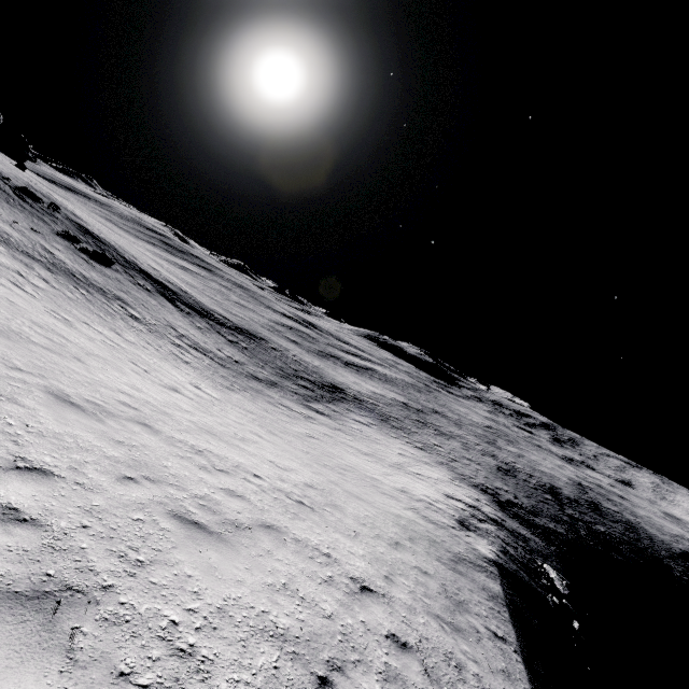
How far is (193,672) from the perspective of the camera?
3.22 metres

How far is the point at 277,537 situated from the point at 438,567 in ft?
21.5

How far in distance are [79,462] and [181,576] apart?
2.59m

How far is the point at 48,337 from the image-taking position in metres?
10.9

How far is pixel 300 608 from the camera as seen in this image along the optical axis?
5.01 metres

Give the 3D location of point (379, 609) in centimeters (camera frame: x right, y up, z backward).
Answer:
(64, -488, -634)

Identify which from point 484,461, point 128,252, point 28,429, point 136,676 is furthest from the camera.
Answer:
point 484,461

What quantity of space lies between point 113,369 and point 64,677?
36.5 ft

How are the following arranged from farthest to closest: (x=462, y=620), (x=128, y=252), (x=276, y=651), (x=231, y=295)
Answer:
(x=231, y=295) > (x=128, y=252) > (x=462, y=620) > (x=276, y=651)

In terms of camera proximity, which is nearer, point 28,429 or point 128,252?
point 28,429

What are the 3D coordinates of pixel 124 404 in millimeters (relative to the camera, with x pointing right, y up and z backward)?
(-5811, -1577, -9094)

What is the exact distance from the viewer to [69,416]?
667 cm

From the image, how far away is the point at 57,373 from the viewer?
27.9 feet

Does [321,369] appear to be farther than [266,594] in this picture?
Yes

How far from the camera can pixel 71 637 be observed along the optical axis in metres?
2.91

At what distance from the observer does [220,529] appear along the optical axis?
584 cm

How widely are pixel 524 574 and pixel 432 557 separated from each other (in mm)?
10531

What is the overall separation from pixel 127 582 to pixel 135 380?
1004cm

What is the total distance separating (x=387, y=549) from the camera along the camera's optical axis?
9430mm

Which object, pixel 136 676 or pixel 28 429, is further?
pixel 28 429

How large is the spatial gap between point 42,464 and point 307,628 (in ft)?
14.1

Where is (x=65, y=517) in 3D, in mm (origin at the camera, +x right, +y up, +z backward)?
(-3332, -2061, -4109)

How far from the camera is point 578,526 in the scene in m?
38.6
